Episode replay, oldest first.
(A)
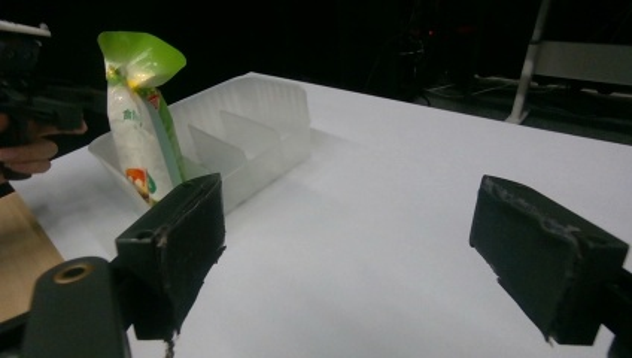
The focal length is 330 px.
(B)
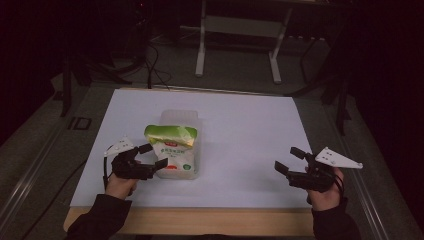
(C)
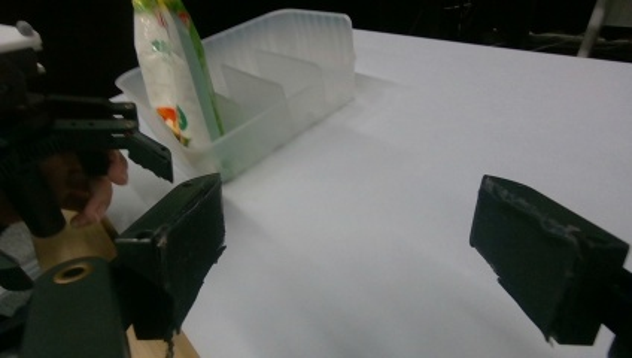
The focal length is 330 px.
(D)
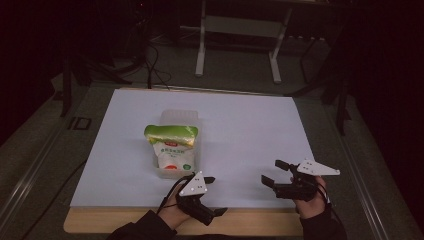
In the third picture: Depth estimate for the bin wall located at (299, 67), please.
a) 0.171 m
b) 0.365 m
b
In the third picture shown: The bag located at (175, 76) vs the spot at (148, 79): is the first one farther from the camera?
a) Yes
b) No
b
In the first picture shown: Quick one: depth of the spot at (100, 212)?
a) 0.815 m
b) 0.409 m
b
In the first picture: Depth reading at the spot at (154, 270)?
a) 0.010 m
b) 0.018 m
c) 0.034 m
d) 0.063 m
d
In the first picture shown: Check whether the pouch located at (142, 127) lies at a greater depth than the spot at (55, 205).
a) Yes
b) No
b
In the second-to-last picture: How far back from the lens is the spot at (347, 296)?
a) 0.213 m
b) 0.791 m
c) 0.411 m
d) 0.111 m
a
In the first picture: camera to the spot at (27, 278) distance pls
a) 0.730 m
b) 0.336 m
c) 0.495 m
b
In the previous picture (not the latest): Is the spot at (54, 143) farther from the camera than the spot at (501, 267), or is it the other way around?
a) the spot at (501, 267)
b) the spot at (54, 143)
b
